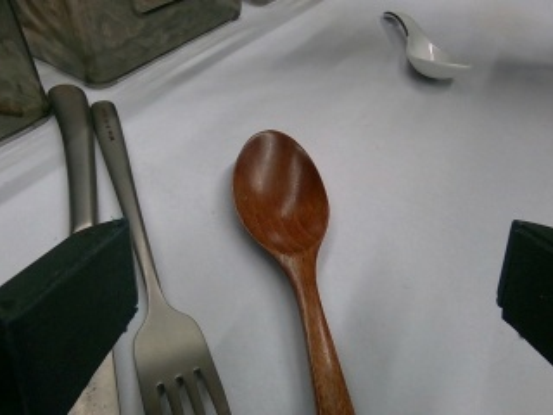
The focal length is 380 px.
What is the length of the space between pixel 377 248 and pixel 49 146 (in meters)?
0.16

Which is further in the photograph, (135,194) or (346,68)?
(346,68)

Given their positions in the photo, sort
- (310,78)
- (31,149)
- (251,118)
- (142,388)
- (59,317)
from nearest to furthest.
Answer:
1. (59,317)
2. (142,388)
3. (31,149)
4. (251,118)
5. (310,78)

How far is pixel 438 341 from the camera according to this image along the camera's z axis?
140 millimetres

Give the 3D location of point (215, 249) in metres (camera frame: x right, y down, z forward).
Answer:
(-0.025, 0.018, 0.155)

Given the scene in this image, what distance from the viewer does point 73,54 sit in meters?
0.20

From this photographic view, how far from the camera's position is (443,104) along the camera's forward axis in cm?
25.6

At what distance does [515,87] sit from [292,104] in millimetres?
189

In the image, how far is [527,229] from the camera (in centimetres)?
7.6

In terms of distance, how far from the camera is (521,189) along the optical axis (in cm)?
20.6

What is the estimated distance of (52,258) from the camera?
66 mm

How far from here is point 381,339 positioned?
0.14m

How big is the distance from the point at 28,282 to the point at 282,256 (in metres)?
0.10

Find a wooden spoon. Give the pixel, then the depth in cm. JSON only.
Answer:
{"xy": [282, 196], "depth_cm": 16.5}

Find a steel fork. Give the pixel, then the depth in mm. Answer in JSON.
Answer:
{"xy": [166, 344], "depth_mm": 126}

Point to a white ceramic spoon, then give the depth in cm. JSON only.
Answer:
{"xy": [427, 54], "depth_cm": 27.3}

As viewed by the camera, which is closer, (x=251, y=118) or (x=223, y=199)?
(x=223, y=199)

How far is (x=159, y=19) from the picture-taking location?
0.23 meters

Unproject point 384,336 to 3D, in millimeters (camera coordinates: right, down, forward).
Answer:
(40, 48, 139)

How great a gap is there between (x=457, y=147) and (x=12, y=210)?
23.2cm
